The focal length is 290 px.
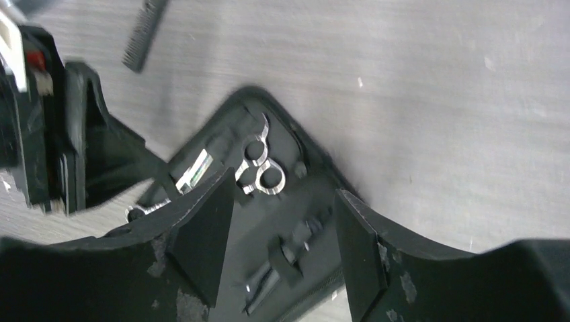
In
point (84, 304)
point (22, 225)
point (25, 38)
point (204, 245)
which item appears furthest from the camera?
point (22, 225)

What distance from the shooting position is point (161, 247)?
71 millimetres

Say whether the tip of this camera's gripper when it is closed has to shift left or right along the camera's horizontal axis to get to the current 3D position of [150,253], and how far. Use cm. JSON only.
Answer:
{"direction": "left", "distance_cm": 2.7}

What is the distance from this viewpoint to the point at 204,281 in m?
0.101

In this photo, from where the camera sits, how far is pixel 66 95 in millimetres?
163

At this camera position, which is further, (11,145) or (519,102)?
(519,102)

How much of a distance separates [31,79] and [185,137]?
5.78 inches

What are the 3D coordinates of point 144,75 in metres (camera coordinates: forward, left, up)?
(0.294, 0.145, 0.088)

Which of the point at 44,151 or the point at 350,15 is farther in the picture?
the point at 350,15

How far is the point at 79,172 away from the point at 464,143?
0.903 ft

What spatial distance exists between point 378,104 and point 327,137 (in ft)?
0.167

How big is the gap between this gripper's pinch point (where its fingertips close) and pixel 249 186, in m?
0.127

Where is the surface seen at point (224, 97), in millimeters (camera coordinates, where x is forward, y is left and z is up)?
(275, 59, 61)

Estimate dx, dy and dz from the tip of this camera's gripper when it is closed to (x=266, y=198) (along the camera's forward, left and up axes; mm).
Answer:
(120, 16, -17)

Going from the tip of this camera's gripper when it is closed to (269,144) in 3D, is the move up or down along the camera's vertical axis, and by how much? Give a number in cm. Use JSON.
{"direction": "up", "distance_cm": 3.3}

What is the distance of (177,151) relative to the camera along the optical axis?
0.966ft

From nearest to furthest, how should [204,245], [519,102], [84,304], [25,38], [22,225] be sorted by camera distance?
1. [84,304]
2. [204,245]
3. [25,38]
4. [519,102]
5. [22,225]

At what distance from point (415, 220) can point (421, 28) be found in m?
0.155

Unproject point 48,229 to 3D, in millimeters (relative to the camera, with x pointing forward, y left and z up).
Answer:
(355, 295, -83)

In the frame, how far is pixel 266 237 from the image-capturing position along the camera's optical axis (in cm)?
26.8

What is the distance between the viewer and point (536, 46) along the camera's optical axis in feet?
0.684

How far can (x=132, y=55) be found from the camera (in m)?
0.293

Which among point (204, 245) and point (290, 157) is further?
point (290, 157)

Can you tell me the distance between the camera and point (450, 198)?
0.235 metres

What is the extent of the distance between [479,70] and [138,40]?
0.309m

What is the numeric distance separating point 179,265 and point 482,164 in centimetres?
23.7

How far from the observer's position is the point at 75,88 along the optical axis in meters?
0.159
